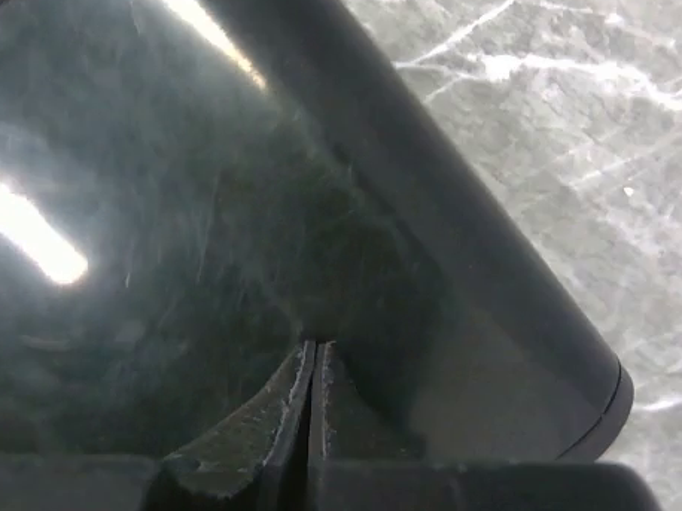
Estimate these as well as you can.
How far from the camera would you say the point at [264, 84] is, in centimeters? Answer: about 14.1 cm
How far from the camera would you say the point at [115, 142] is, in centimeters? Answer: about 14.2 cm
How far from the camera would you say the point at [606, 152] is, in centimeters? Answer: about 33.5 cm
How far from the camera would you say the point at [502, 361] is, in centimeters? Answer: about 15.9 cm
How far from the camera would you say the point at [579, 69] is, in centimeters? Answer: about 33.0 cm
How far from the camera would you say the point at [654, 246] is, in centimeters? Answer: about 34.1 cm
Say the depth of the point at [489, 146]. Use centimeters. Answer: about 33.3 cm
